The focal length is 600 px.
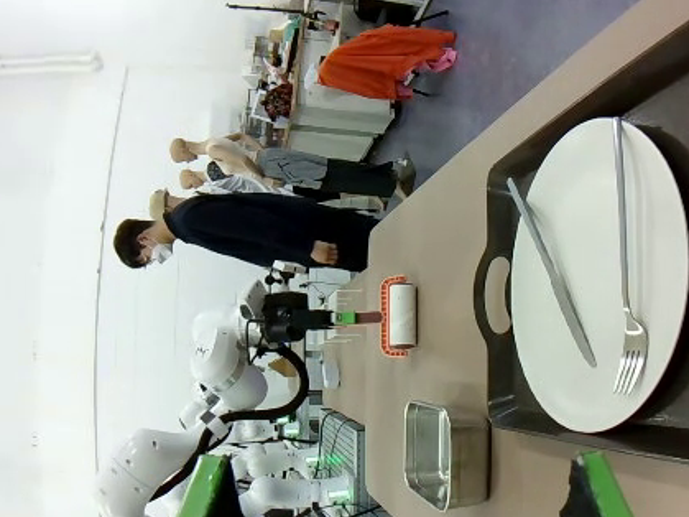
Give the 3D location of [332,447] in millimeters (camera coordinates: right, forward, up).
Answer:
(-66, 2765, -898)

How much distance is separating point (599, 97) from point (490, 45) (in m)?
2.609

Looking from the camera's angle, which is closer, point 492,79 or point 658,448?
point 658,448

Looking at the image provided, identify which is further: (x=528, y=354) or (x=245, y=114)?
(x=245, y=114)

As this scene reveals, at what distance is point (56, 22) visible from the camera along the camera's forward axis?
13.545 ft

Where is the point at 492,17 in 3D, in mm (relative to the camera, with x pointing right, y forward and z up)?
(724, 2826, 1247)

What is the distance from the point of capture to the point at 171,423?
436.5cm

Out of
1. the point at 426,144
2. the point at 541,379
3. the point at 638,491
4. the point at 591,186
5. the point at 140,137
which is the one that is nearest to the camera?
the point at 638,491

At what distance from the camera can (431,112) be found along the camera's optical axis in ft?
12.172

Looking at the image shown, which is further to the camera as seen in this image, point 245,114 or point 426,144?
point 245,114

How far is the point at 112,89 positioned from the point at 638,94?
478.9 cm

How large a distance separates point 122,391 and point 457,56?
335.2 cm

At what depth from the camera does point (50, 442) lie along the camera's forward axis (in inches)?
162.92

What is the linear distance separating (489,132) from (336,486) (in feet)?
6.247

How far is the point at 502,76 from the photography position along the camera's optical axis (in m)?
2.680

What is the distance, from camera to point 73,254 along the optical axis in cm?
434.6

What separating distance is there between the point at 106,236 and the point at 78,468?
71.25 inches

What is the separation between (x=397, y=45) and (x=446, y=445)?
284.8 centimetres

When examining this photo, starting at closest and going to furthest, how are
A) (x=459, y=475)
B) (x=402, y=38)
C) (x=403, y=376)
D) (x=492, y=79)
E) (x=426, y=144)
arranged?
1. (x=459, y=475)
2. (x=403, y=376)
3. (x=492, y=79)
4. (x=402, y=38)
5. (x=426, y=144)

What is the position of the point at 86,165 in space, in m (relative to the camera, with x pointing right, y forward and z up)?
(-2.060, 4.428, 0.759)

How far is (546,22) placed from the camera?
226.5 centimetres

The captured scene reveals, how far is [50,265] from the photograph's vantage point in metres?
4.295

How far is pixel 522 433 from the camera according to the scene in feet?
1.793
